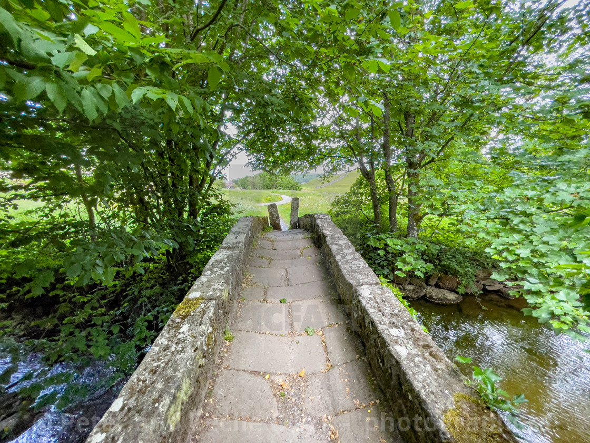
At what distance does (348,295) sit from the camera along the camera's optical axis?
2.29 meters

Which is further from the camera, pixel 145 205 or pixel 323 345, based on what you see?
pixel 145 205

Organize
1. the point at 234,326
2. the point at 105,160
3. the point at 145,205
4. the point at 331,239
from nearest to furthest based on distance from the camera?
the point at 105,160 → the point at 234,326 → the point at 145,205 → the point at 331,239

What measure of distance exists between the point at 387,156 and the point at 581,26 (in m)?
3.14

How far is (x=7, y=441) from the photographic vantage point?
2152mm

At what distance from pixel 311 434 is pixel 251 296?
1.59m

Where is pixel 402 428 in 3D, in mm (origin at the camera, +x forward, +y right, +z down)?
(1246, 599, 1151)

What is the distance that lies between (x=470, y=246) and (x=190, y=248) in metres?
7.15

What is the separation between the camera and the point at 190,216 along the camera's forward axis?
13.2 ft

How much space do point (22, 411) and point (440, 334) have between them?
21.7 feet

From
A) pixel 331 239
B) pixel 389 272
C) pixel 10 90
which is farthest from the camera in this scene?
pixel 389 272

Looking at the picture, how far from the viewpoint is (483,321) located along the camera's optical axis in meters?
5.37

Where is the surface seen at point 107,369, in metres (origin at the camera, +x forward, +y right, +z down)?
(2.85, -2.39, 1.88)

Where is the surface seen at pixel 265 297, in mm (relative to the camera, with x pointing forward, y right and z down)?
(2717, -355, 917)

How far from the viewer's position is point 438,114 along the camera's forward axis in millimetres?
4664

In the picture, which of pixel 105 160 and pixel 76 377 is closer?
pixel 105 160

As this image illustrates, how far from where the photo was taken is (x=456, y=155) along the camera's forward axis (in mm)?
4438

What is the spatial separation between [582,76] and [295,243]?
4.62 m

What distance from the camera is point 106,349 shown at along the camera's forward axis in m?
2.44

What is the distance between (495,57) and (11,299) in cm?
885

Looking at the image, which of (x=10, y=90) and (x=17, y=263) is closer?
(x=10, y=90)

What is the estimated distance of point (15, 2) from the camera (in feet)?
3.53

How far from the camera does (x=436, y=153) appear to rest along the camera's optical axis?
476 centimetres
